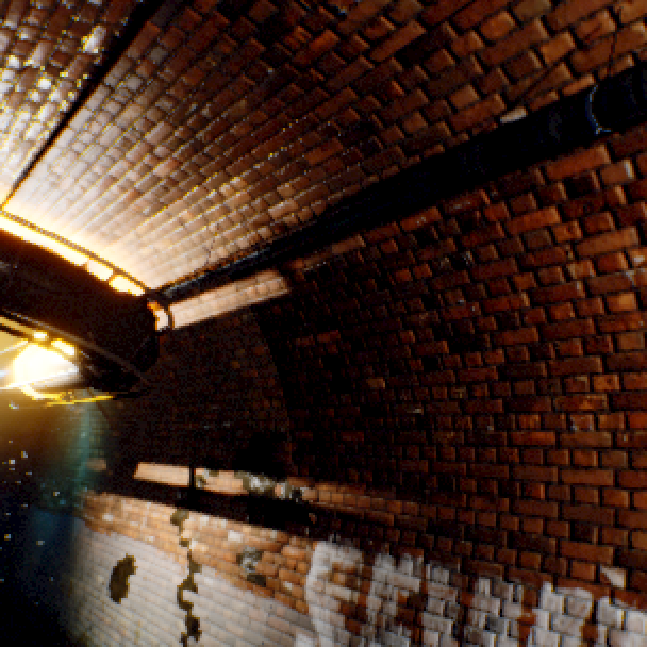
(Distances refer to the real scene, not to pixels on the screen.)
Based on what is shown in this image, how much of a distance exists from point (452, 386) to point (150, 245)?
9.65 ft

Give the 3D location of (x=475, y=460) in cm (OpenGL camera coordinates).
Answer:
(89, -83, -393)

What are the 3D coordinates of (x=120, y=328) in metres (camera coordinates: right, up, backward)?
(-1.27, -0.06, -4.25)

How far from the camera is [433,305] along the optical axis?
157 inches

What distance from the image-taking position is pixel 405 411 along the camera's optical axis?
4396mm

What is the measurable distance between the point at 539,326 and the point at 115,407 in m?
6.58

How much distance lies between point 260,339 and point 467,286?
2228mm

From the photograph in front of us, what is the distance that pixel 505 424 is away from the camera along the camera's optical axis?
148 inches

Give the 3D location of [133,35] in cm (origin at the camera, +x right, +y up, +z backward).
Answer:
(-88, 130, -333)

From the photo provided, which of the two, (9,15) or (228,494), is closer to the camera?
(9,15)

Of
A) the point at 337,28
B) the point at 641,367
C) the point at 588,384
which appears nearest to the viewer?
the point at 337,28

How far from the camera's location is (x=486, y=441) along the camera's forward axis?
386 centimetres

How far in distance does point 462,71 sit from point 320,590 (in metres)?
3.53

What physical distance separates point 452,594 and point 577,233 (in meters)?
2.14

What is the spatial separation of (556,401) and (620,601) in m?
1.01

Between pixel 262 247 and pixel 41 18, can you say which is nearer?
pixel 41 18

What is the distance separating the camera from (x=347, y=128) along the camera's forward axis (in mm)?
3611

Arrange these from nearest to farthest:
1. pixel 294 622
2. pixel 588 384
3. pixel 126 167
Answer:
1. pixel 588 384
2. pixel 126 167
3. pixel 294 622

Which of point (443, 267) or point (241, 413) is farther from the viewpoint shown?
point (241, 413)

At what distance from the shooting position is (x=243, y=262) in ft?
13.9

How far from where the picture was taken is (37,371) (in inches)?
249

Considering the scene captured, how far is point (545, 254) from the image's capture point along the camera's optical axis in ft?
10.9

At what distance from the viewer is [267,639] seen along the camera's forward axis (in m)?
5.06
